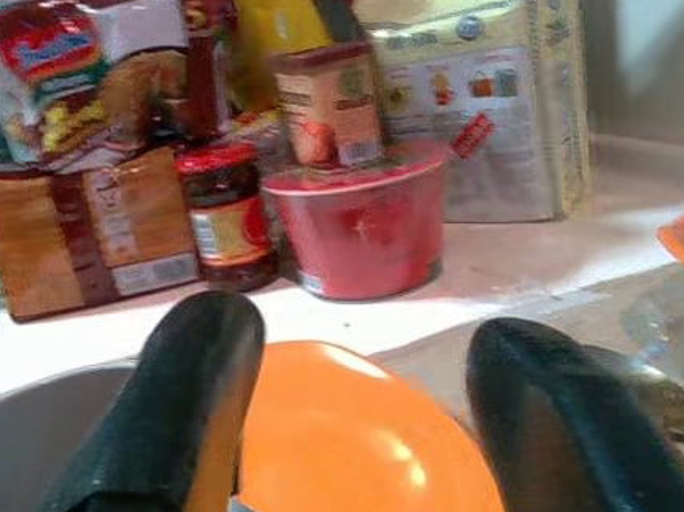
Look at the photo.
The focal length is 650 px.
Work out how far point 313,16 is from the camera's viewpoint. In centimeters, please.
=> 53.9
Work out how far point 122,282 is from the camera's viewpoint. In centimeters, please.
=> 52.4
Work out how far point 115,289 is from the camera's viewpoint. In centimeters, please.
=> 52.5
Work out how far point 132,287 is from the camera's viewpoint. In centimeters, please.
=> 52.8
Work out how far point 191,94 is from the camera's viewpoint. In centimeters, please.
=> 50.0
Work out how far point 457,458 is from the camera's viewpoint. In centimeters, please.
=> 24.6
